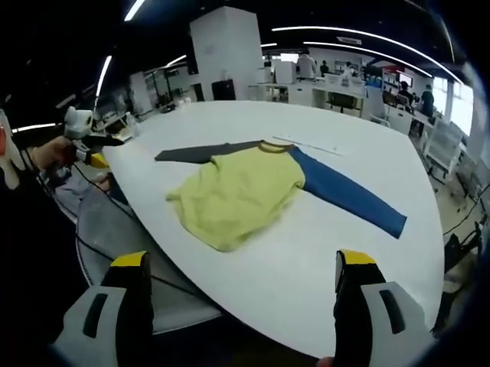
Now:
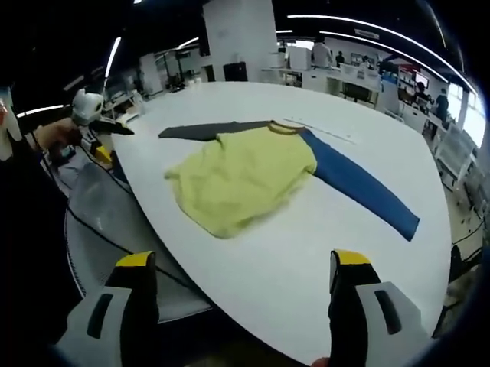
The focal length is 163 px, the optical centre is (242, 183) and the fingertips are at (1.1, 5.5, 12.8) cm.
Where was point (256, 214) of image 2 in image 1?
[253, 229]
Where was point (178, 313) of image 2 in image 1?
[186, 321]
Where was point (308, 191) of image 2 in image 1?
[298, 205]
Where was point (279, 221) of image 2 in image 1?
[275, 233]
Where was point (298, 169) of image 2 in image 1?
[288, 185]
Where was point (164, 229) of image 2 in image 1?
[170, 247]
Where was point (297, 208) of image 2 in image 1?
[290, 220]
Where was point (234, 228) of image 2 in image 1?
[235, 242]
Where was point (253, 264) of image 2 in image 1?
[255, 272]
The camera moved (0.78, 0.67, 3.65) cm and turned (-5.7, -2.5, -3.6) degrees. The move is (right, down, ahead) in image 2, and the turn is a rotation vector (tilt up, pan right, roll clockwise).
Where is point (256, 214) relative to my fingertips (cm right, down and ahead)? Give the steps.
In image 1: (253, 229)
Lens distortion: small
Without the rotation = (253, 229) rotated by (5.7, 2.5, 3.6) degrees = (257, 213)
Parallax in x = 257 − 256 = 1 px, too small to triangulate
Depth ≈ 29.2 cm
Right of the camera = (x − centre x) × depth ÷ focal length = (256 − 242) × 29.2 ÷ 163 = 2.5 cm
Down from the camera = (y − centre y) × depth ÷ focal length = (214 − 183) × 29.2 ÷ 163 = 5.6 cm
From the fingertips = (right, down, depth) − fingertips = (2.5, 5.6, 29.2) − (1.1, 5.5, 12.8) = (1.4, 0.1, 16.4) cm
Between the fingers? no
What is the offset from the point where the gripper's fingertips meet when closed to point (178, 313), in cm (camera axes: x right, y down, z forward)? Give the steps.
In image 1: (186, 321)
Lens distortion: too large to triangulate
Depth ≈ 17.3 cm
Right of the camera ≈ -9.9 cm
Down from the camera ≈ 20.0 cm
From the fingertips = (right, down, depth) − fingertips = (-9.9, 20.0, 17.3) − (1.1, 5.5, 12.8) = (-11.0, 14.5, 4.5) cm
Between the fingers? no
